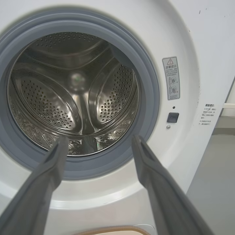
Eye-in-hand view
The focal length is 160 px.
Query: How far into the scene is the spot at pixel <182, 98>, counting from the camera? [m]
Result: 0.332 m
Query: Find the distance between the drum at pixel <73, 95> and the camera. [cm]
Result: 63.2 cm
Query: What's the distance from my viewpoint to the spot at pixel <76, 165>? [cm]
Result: 38.0 cm
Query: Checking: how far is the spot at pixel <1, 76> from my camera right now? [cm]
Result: 23.9 cm
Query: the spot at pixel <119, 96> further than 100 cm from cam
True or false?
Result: false
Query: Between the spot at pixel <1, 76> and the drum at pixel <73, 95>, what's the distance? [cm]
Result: 39.3 cm
